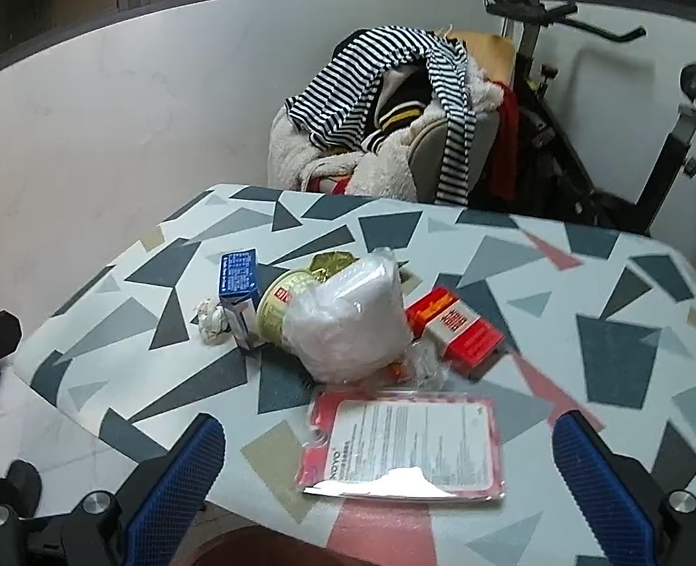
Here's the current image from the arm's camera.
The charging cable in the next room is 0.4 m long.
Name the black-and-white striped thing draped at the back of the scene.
a striped garment
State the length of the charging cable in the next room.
The charging cable is 0.4 m long.
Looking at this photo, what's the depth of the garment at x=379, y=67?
Around 906 mm.
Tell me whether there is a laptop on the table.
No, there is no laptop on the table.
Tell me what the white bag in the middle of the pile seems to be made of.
thin plastic
